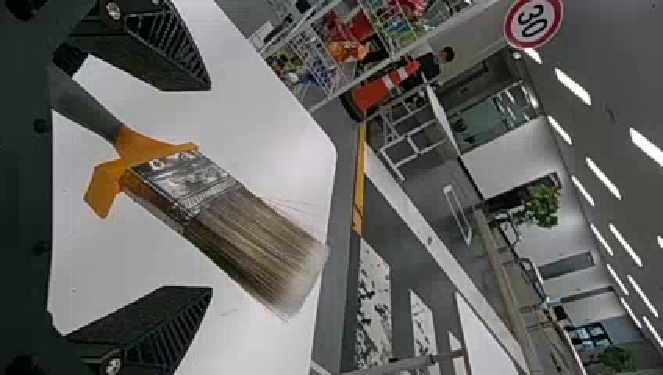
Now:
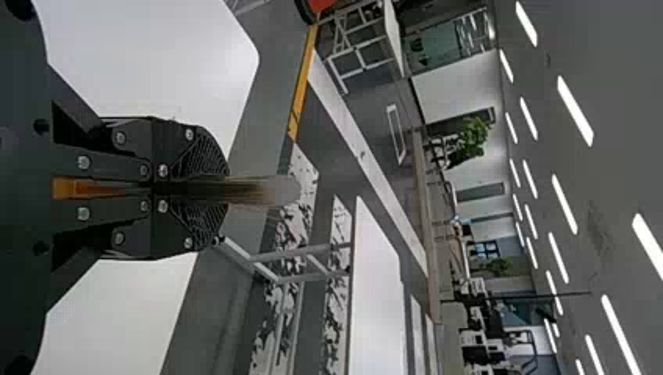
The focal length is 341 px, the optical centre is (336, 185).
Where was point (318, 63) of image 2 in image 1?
[371, 155]
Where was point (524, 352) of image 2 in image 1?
out of view
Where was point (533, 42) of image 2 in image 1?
[587, 102]
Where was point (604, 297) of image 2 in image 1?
out of view
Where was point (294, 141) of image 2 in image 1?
[360, 236]
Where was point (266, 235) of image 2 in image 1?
[345, 347]
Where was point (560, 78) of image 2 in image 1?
[632, 130]
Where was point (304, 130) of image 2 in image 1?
[368, 223]
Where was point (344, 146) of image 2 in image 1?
[410, 234]
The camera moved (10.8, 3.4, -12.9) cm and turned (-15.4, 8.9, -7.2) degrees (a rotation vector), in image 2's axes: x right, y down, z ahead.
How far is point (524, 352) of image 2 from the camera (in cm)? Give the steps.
Match in image 1: out of view, so can't triangulate
Depth ~ 982.9 cm
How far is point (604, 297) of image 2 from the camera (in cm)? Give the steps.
Match in image 1: out of view, so can't triangulate
Depth ~ 513.7 cm
